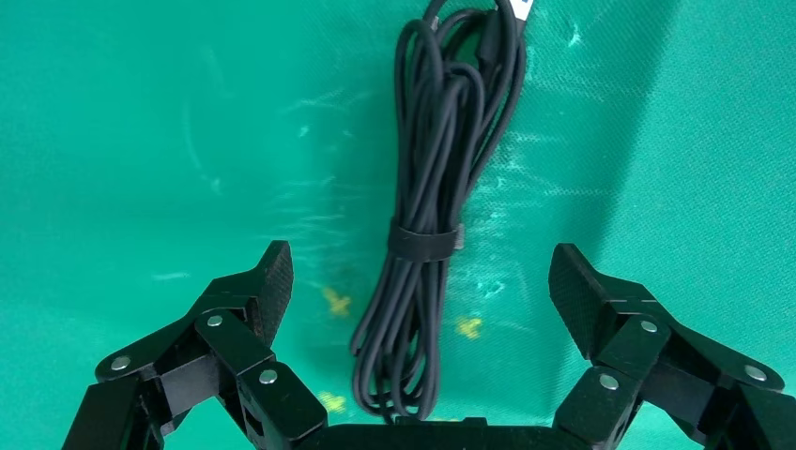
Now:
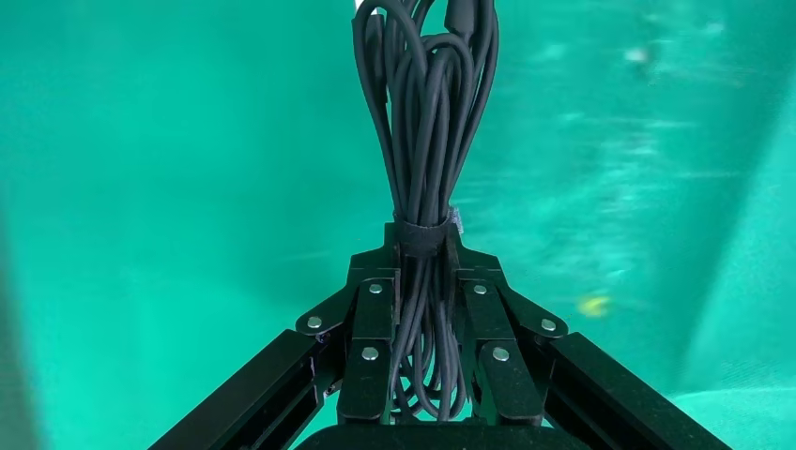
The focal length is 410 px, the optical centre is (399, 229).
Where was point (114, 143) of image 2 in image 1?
out of view
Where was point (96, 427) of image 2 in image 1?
out of view
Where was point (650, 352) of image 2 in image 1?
[528, 373]
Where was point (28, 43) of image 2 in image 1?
out of view
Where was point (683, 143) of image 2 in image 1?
[551, 160]
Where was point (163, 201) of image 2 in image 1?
out of view
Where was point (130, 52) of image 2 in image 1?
out of view
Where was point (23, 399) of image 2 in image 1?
out of view
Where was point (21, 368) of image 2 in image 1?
out of view
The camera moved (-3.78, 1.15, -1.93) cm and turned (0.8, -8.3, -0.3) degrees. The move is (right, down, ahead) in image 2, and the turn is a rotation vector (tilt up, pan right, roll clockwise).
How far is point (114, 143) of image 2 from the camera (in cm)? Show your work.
Match in image 1: out of view, so can't triangulate
Depth by eye ≈ 24.9 cm
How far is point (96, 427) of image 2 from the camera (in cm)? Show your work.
Match in image 1: out of view, so can't triangulate
Depth by eye ≈ 33.8 cm
